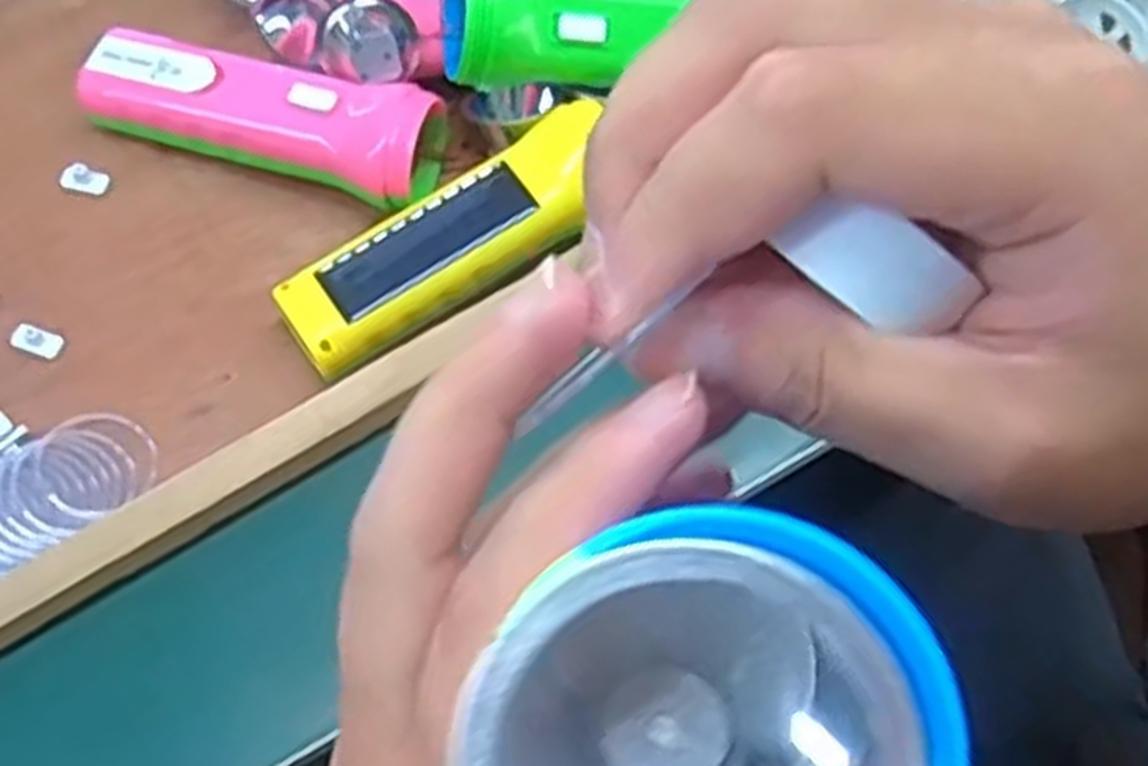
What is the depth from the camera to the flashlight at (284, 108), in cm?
49.5
